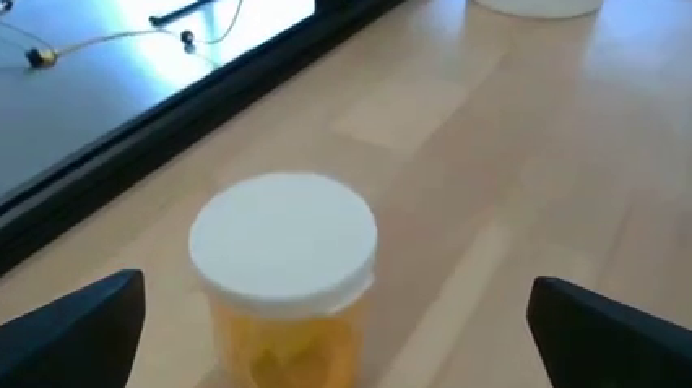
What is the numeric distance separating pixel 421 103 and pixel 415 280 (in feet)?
0.442

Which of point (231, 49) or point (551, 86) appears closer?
point (551, 86)

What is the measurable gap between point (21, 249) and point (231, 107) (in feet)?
0.432

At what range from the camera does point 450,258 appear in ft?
0.695

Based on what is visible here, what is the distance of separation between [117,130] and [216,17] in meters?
2.543

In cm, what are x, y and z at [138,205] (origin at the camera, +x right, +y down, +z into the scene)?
(-9.5, 0.5, 23.2)

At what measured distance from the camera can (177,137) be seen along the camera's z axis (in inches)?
10.35

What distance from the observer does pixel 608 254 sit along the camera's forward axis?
216 millimetres

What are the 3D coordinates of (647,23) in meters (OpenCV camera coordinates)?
(0.210, -0.119, 0.394)

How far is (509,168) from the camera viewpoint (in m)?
0.259

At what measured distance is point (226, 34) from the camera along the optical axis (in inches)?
95.08

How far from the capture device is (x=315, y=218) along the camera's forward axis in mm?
132

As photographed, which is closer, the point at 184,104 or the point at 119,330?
the point at 119,330

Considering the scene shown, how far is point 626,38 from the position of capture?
37.5cm

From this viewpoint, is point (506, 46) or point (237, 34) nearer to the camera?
point (506, 46)

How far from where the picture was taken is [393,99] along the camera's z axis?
308mm

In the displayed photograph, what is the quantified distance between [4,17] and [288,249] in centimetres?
317.4

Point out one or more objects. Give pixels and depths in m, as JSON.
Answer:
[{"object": "bottle", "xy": [283, 310], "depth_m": 0.114}]
